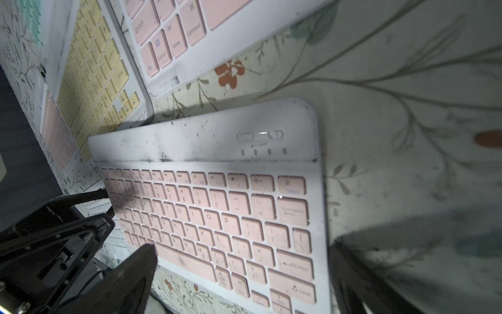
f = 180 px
To reach the tilted pink keypad, the hand has to go left.
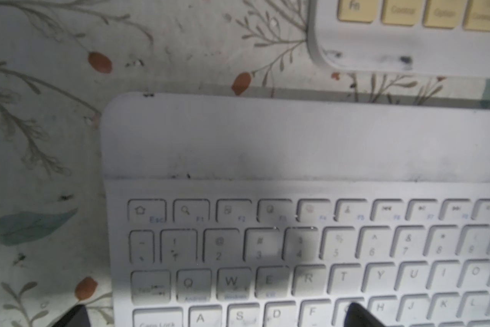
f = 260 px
To reach the yellow-keyed keypad at (468, 0), the hand has to go right.
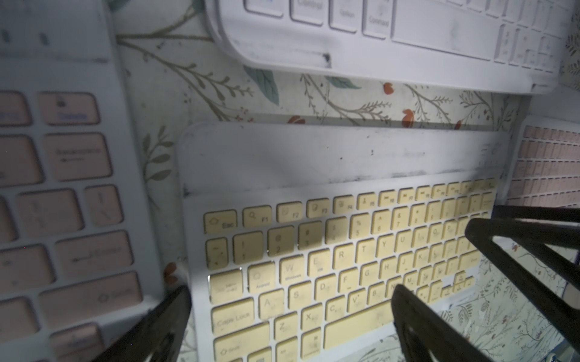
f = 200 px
To reach the white-keyed keypad at (393, 37), the hand has to go right.
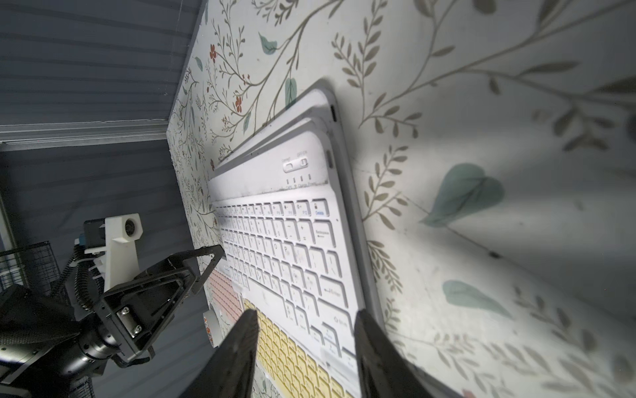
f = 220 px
To reach the white keypad at (285, 248), the hand has to go left.
